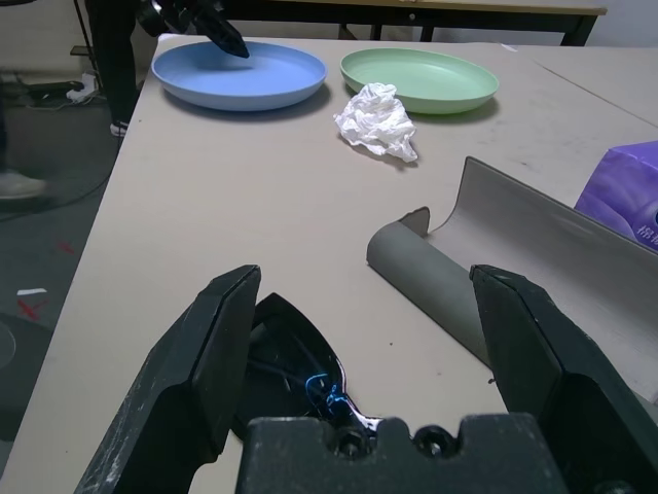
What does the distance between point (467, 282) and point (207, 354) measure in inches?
6.51

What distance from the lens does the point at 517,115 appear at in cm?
47.0

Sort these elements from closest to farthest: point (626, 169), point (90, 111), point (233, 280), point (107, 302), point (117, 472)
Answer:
point (117, 472) < point (233, 280) < point (107, 302) < point (626, 169) < point (90, 111)

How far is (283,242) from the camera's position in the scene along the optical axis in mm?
261

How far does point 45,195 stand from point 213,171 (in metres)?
1.47

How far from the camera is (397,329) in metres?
0.22

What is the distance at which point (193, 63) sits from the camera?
474mm

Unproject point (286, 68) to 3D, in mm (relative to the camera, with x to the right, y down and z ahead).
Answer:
(-46, -226, 499)

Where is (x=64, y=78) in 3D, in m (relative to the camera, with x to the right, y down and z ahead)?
(-1.359, -0.902, 2.094)

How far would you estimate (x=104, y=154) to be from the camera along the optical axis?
67.12 inches

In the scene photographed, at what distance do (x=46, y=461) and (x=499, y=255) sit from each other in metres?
0.26

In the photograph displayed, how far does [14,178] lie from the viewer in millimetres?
1497

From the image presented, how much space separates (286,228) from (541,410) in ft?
0.68

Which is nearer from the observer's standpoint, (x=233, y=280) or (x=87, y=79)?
(x=233, y=280)

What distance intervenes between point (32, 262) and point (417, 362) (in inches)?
53.49

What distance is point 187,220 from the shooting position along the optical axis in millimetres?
269

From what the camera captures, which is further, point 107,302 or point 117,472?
point 107,302

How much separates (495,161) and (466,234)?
5.35 inches

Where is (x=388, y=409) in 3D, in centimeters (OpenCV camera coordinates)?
(2.9, 7.1, 18.1)

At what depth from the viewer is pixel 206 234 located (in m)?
0.26

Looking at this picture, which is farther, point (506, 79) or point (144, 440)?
point (506, 79)

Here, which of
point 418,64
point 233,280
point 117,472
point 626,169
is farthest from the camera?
point 418,64

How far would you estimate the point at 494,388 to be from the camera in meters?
0.19
